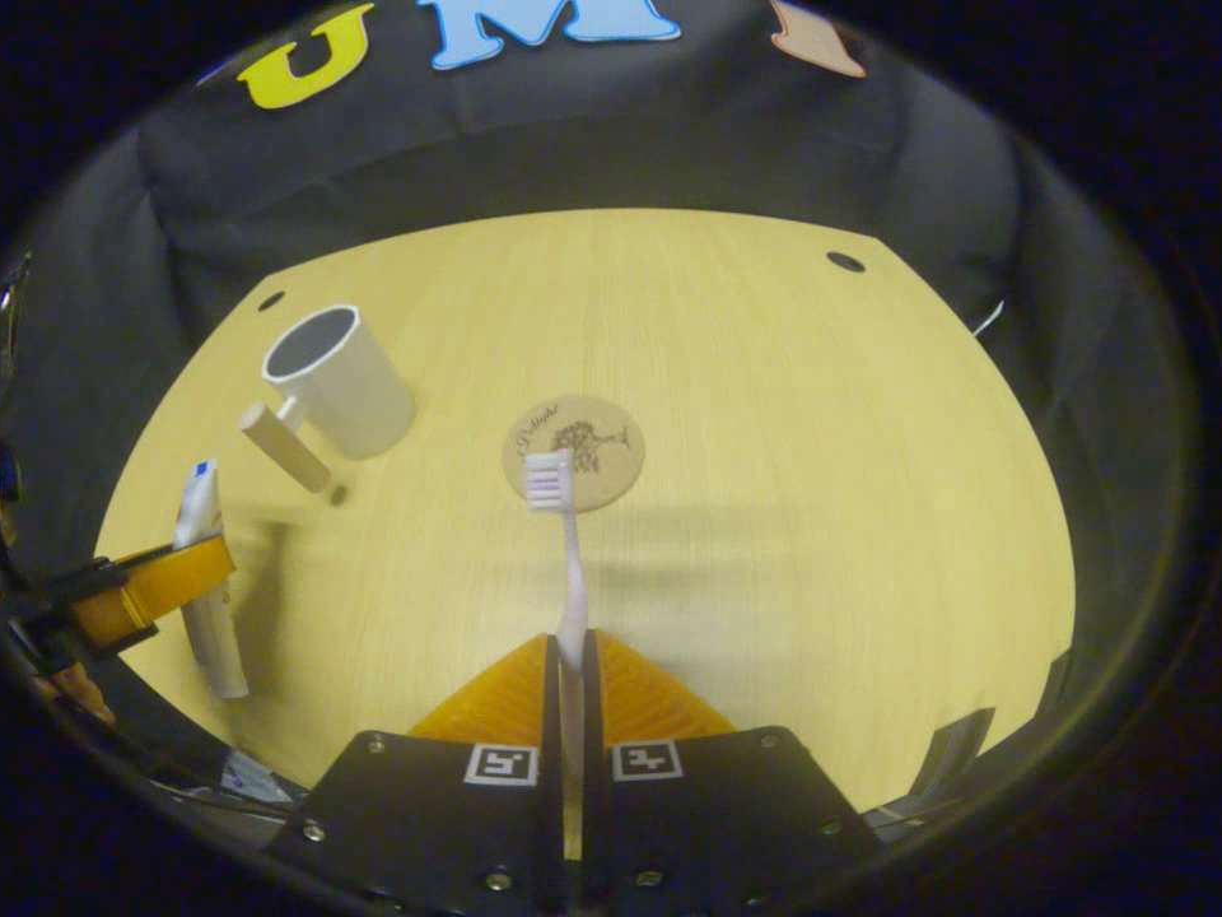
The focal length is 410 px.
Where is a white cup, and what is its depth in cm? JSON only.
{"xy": [327, 367], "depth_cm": 19.5}
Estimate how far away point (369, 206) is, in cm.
51.4
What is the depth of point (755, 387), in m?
0.273
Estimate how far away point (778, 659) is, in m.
0.174
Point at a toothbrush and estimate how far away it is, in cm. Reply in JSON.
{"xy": [547, 469], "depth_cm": 14.9}
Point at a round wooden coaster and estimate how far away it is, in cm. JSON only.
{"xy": [575, 422], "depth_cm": 26.4}
